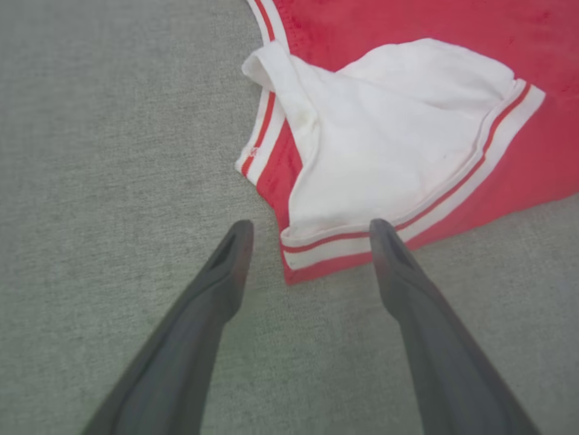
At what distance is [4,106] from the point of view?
0.179m

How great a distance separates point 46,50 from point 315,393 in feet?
0.834

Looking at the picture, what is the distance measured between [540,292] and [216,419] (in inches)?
6.46

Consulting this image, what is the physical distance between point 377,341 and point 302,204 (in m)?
0.072

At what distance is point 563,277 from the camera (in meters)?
0.136

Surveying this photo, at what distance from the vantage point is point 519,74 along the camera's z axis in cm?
16.4

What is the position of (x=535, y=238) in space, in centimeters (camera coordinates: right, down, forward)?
(12.9, 1.2, 14.0)

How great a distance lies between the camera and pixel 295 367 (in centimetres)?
13.3

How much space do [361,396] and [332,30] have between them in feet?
0.662

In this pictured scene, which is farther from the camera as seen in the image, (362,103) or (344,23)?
(344,23)

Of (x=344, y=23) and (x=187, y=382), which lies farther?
(x=344, y=23)

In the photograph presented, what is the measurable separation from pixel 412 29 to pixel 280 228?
0.156 metres

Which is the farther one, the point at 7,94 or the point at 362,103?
the point at 7,94

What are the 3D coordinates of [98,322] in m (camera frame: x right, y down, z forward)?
(-0.085, 0.047, 0.140)

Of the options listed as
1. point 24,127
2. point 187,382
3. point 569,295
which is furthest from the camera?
point 24,127

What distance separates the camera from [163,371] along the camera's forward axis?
0.063 metres

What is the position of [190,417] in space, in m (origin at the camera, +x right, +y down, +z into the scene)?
(-0.021, 0.043, 0.066)

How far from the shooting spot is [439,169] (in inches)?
5.33

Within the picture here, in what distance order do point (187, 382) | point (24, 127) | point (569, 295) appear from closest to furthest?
point (187, 382), point (569, 295), point (24, 127)

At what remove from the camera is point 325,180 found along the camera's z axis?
0.430 feet

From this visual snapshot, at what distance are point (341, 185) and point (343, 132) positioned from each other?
27 millimetres

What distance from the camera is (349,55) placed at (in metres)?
0.170

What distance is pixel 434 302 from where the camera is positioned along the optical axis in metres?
0.067
